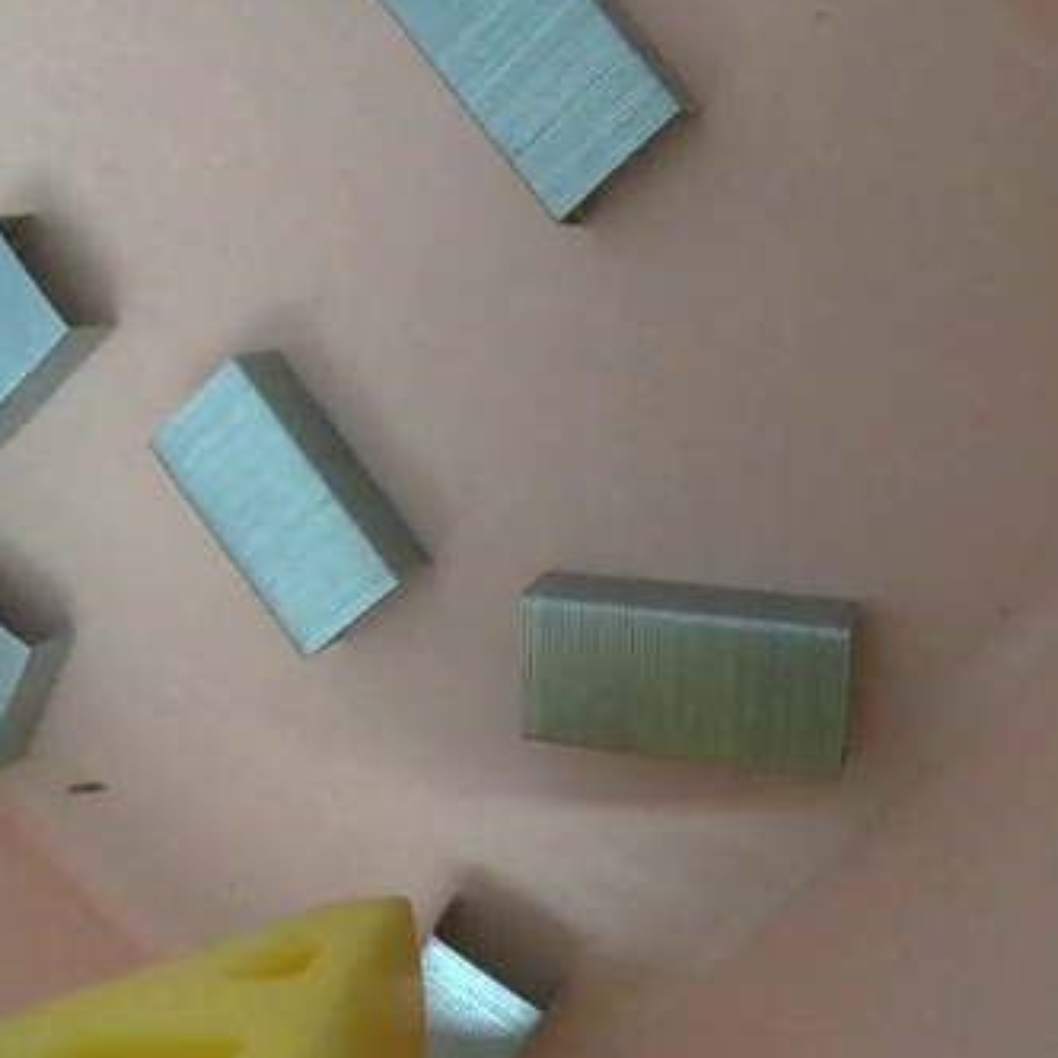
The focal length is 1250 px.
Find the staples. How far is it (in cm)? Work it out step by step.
Pixel: (683, 673)
Edge pixels: (524, 655), (850, 692)
Span in pixels = √((850 − 524)² + (692 − 655)²) = 328 px
Physical span ≈ 2.5 cm
Distance from the camera = focal length × physical span ÷ span in pixels = 1250 × 2.5 ÷ 328 = 9.5 cm
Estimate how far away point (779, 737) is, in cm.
8.9
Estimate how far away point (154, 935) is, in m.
0.120
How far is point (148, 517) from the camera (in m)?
0.114
